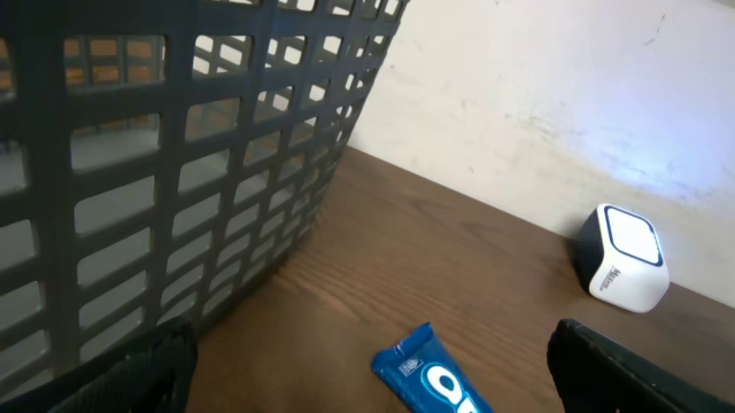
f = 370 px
the spot at pixel (122, 332)/the spot at pixel (590, 76) farther from lens: spot at pixel (590, 76)
nearer to lens (the spot at pixel (126, 386) / the spot at pixel (291, 337)): spot at pixel (126, 386)
est. distance the spot at pixel (1, 99) to the spot at pixel (294, 33) (cm): 10
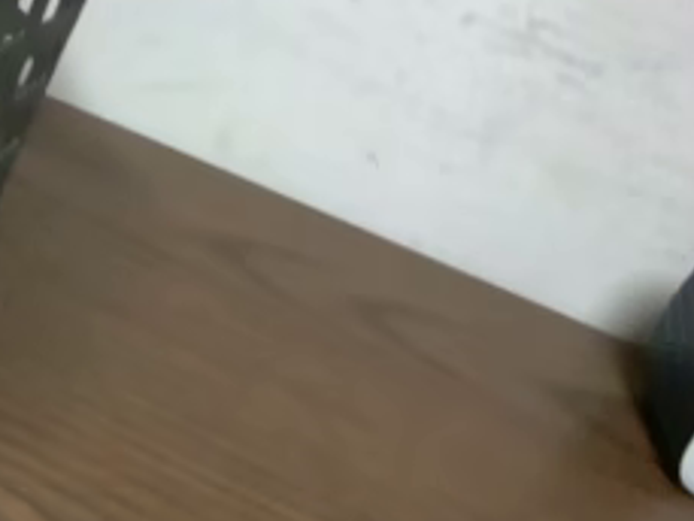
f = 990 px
the spot at pixel (37, 258)/the spot at pixel (89, 171) farther from lens: spot at pixel (89, 171)
nearer to lens (the spot at pixel (574, 389) / the spot at pixel (140, 464)): spot at pixel (140, 464)
est. distance the spot at pixel (37, 258) to the spot at pixel (580, 195) (cm): 33
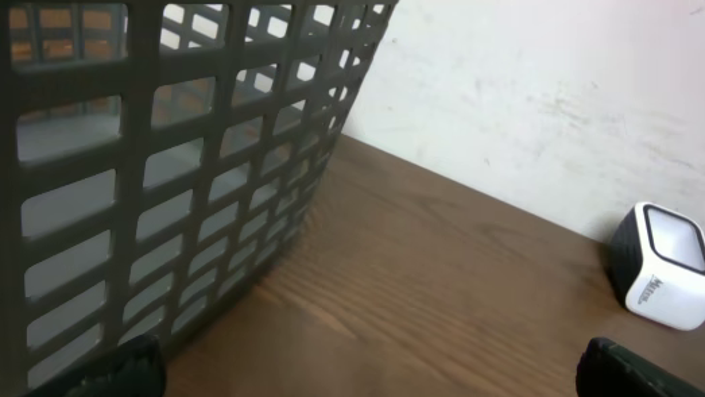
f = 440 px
the spot at pixel (494, 160)/the spot at pixel (127, 118) farther from lens: spot at pixel (494, 160)
nearer to lens (the spot at pixel (264, 145) / the spot at pixel (429, 392)): spot at pixel (264, 145)
est. distance the spot at pixel (28, 297) to the spot at pixel (127, 118) (cm): 6
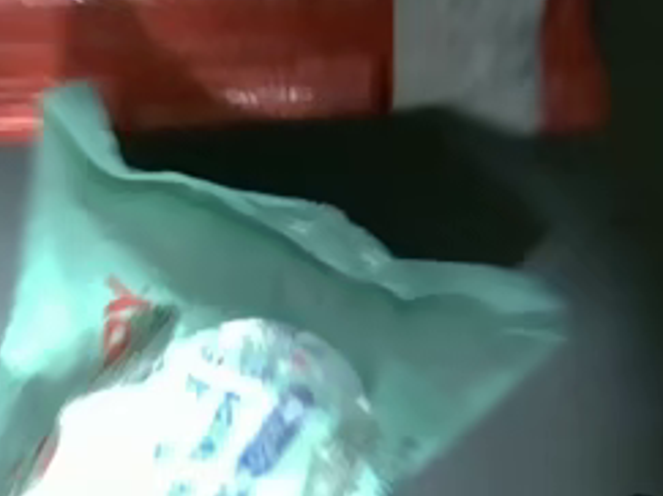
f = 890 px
est. distance the spot at pixel (579, 25) to the spot at pixel (396, 273) (cm): 5
